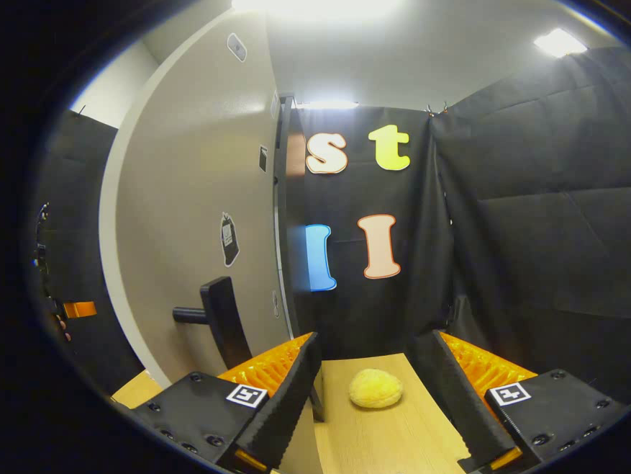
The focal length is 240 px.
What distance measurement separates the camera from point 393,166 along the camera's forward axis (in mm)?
973

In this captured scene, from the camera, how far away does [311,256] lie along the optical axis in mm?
902

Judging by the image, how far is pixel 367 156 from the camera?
0.973 meters

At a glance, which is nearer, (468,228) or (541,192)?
(541,192)

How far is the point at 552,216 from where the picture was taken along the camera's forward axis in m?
0.382

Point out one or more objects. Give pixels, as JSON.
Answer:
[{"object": "dark handle", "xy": [219, 320]}]

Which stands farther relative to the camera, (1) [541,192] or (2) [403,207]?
(2) [403,207]

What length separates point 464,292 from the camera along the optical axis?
2.618 ft

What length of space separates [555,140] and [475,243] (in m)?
0.541

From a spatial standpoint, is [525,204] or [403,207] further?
[403,207]

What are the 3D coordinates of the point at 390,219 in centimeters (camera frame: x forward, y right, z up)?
(95.8, 32.3, 8.9)

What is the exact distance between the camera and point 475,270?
0.711m

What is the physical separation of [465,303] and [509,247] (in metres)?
0.374

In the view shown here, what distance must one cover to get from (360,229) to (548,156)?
78.8cm

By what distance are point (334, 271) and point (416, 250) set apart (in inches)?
15.31

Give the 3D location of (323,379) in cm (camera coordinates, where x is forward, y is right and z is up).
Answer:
(70.9, -0.9, -59.6)

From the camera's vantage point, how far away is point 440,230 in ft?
2.942

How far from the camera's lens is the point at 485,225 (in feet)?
2.151
